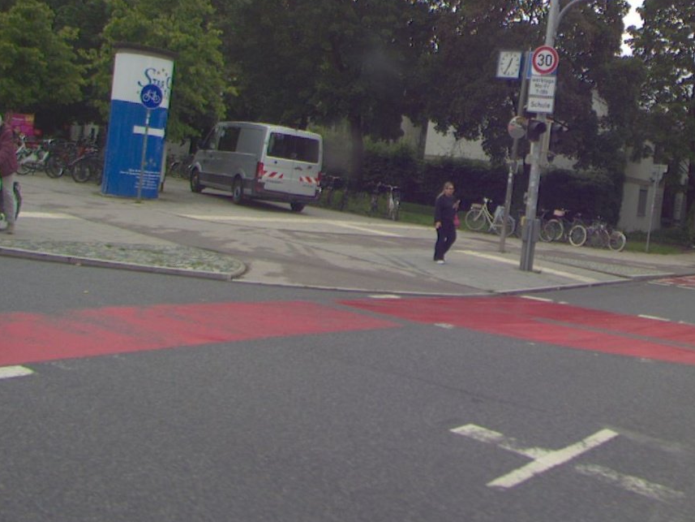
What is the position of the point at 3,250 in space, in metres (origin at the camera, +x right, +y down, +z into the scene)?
(-4.25, -0.17, 11.25)

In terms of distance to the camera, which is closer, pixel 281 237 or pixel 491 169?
pixel 281 237

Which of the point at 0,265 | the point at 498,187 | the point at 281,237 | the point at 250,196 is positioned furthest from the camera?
the point at 498,187

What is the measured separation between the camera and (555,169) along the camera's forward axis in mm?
35772

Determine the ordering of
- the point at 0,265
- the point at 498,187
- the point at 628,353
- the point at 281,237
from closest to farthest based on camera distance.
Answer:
the point at 628,353 → the point at 0,265 → the point at 281,237 → the point at 498,187

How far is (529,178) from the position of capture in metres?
32.5

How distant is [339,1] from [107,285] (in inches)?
1027

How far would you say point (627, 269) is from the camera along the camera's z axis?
20254mm

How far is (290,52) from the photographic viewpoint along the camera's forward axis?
3788 centimetres

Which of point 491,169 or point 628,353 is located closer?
point 628,353

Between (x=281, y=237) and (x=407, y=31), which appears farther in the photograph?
(x=407, y=31)

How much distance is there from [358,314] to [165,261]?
11.8ft

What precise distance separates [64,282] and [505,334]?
479 centimetres

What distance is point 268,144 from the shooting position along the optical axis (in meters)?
22.6

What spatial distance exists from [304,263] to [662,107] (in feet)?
76.8

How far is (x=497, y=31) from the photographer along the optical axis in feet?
92.1

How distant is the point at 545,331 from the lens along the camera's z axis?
953 cm

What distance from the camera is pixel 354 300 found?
34.1 feet

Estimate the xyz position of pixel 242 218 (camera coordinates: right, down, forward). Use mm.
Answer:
(-2426, -994, 19994)

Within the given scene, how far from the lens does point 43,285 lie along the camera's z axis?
904 centimetres

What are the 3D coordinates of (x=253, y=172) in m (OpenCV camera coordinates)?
(-2.51, -2.36, 22.86)

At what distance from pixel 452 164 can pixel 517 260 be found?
21.2 meters

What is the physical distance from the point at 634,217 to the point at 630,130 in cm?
718
